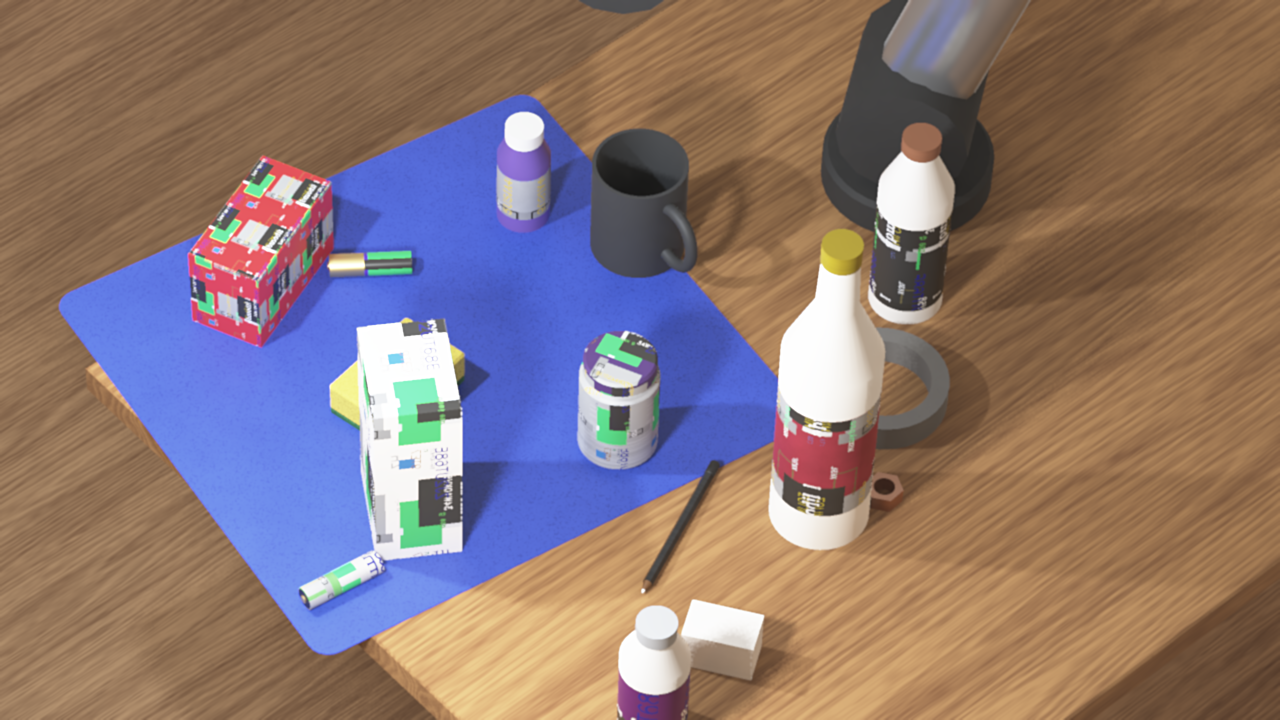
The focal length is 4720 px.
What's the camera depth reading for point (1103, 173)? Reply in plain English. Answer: The distance between the lens and point (1103, 173) is 12.5 feet.
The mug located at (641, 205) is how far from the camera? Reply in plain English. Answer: Along the camera's viewing axis, the mug located at (641, 205) is 12.0 feet out.
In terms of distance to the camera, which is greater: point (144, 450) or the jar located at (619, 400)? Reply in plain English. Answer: From the camera's viewpoint, the farther of point (144, 450) and the jar located at (619, 400) is point (144, 450).
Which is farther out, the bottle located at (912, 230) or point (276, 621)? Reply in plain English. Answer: Comparing how far the bottle located at (912, 230) and point (276, 621) are from the camera, the farther is point (276, 621).
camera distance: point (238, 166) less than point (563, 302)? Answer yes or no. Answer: no
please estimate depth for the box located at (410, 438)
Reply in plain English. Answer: The scene depth at the box located at (410, 438) is 11.3 feet.
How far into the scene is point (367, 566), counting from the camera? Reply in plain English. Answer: Relative to the camera, point (367, 566) sits at a depth of 11.5 feet.
